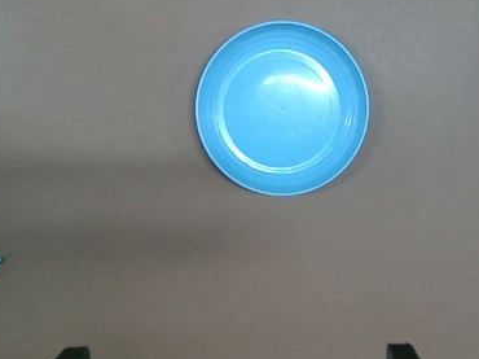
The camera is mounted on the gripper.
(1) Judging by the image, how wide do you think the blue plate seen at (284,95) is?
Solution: 7.7 inches
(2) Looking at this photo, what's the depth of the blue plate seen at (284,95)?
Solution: 23.1 inches
